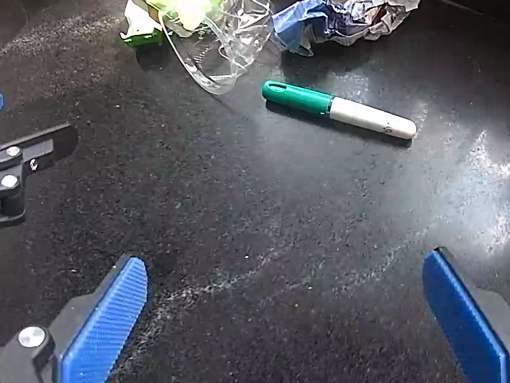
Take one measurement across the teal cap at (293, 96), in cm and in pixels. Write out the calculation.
True span ≈ 4.5 cm
Edges: (261, 88), (329, 106)
Apparent span = √((329 - 261)² + (106 - 88)²) = 70 px
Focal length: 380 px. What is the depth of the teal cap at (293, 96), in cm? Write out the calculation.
Distance from the camera = focal length · true span / apparent span = 380 · 4.5 / 70 = 24.4 cm
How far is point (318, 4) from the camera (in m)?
0.24
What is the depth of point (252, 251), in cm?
20.9
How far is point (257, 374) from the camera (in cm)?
17.7
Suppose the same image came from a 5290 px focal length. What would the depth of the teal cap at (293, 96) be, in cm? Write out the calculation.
Distance from the camera = focal length · true span / apparent span = 5290 · 4.5 / 70 = 340.1 cm
